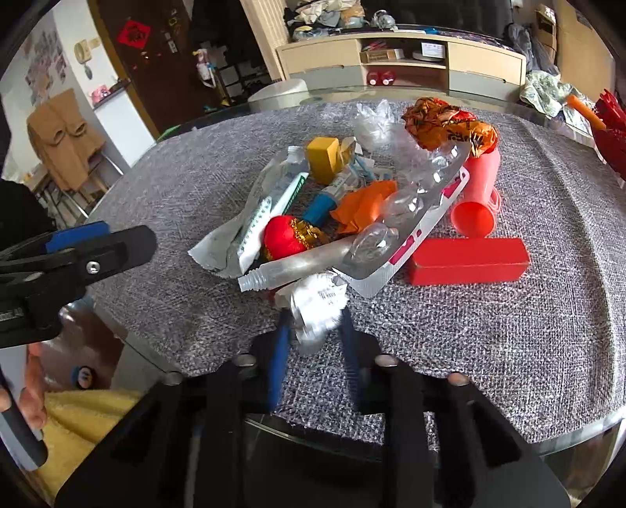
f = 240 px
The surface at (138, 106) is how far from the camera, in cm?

114.3cm

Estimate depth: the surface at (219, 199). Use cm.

23.4cm

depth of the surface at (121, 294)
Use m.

0.191m

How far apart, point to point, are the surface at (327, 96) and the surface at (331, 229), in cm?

33.9cm

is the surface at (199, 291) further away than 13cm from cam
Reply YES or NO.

YES

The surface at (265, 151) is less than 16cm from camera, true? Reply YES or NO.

NO

